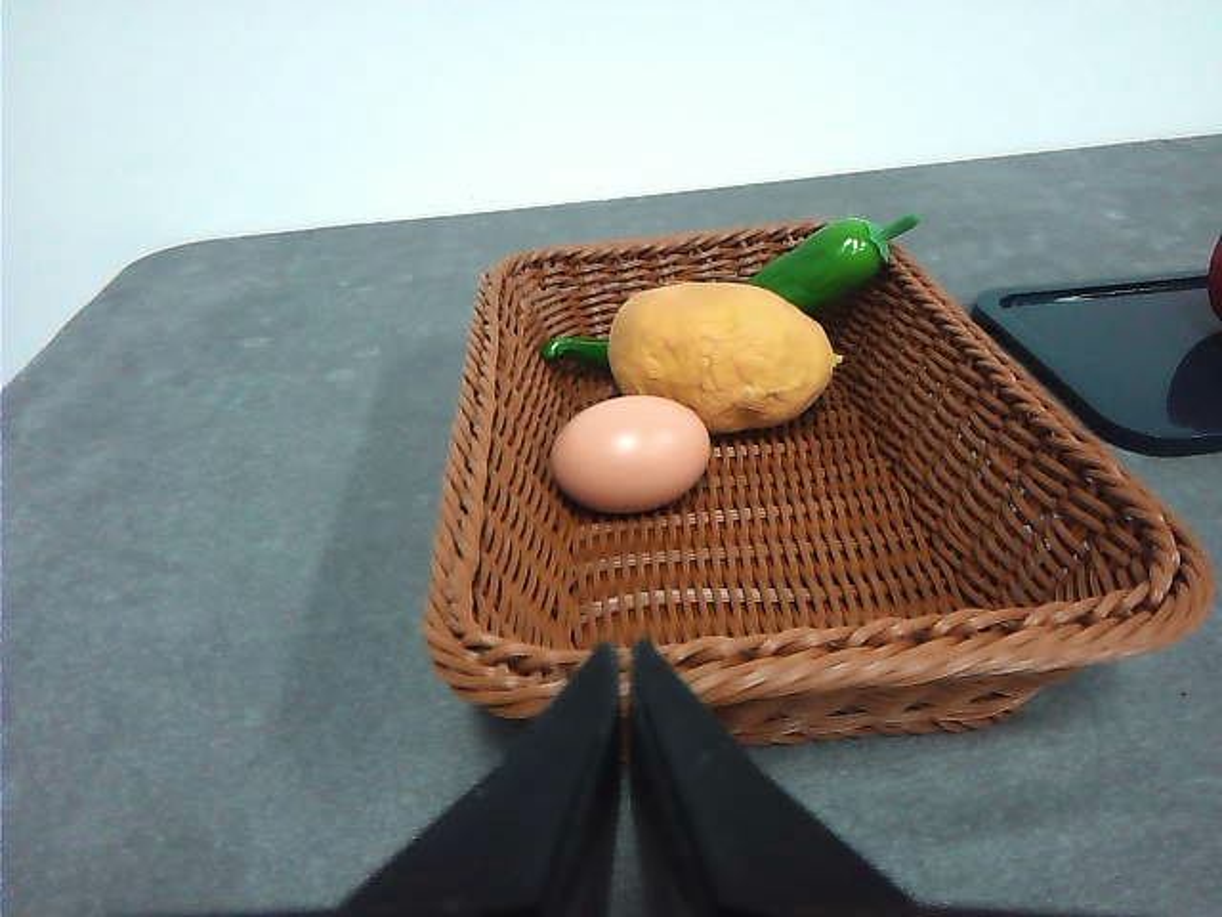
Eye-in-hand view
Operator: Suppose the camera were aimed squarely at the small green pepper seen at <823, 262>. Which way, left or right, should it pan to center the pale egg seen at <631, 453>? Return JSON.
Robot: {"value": "left"}
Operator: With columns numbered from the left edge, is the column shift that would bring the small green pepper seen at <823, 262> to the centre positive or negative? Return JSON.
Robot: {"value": "negative"}
